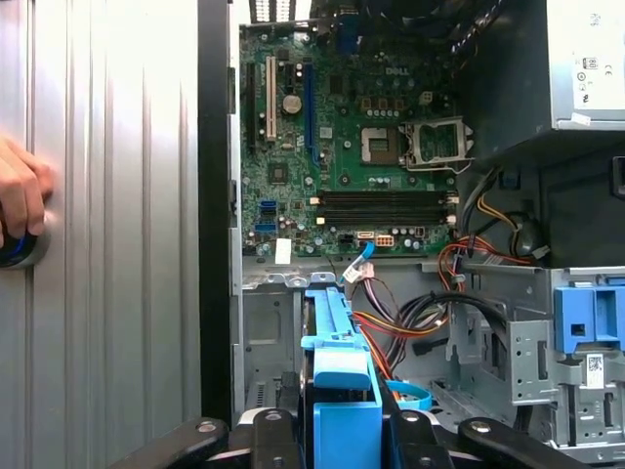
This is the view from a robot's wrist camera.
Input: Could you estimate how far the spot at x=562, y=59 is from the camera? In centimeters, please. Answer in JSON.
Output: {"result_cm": 29.3}
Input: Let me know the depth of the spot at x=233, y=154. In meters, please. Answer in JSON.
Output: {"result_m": 0.259}
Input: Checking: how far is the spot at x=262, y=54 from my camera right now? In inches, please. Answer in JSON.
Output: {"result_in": 16.3}
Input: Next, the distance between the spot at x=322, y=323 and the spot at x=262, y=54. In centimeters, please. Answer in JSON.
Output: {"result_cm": 34.9}
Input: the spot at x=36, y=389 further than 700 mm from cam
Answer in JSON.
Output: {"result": false}
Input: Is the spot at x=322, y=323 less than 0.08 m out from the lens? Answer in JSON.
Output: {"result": false}
